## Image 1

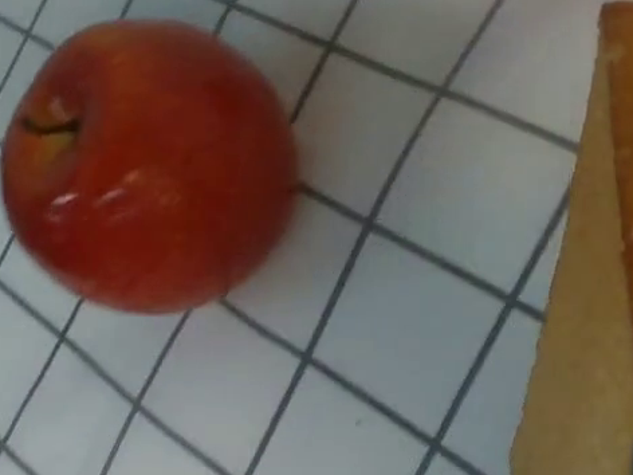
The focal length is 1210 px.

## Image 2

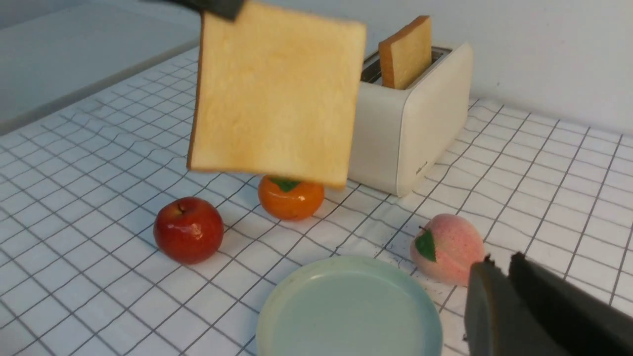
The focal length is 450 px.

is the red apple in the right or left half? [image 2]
left

